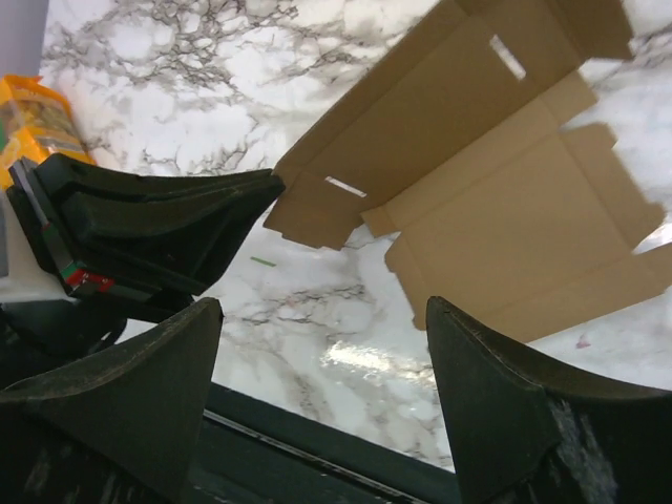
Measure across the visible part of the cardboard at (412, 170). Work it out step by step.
Physical size ≈ 19.9 cm
Edge pixels: (276, 170), (625, 170)
Size in the image = 625 - 276 = 349 px
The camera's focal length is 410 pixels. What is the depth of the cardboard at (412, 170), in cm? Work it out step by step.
Distance from the camera = focal length * physical size / size in the image = 410 * 19.9 / 349 = 23.4 cm
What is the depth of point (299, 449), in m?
0.347
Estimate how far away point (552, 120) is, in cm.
24.3
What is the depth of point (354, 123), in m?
0.234
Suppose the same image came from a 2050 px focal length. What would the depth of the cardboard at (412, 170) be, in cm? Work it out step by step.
Distance from the camera = focal length * physical size / size in the image = 2050 * 19.9 / 349 = 116.9 cm
